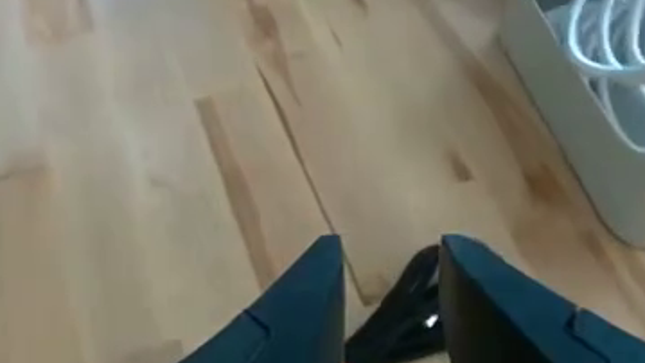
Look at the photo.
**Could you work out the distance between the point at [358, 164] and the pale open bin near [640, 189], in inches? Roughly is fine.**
6 in

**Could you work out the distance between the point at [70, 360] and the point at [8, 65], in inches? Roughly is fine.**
8 in

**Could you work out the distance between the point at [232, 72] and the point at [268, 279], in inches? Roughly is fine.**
5 in

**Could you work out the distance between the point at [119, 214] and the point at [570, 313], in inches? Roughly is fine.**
11 in

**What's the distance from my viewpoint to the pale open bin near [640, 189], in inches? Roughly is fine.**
11 in

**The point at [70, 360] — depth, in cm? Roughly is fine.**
28 cm

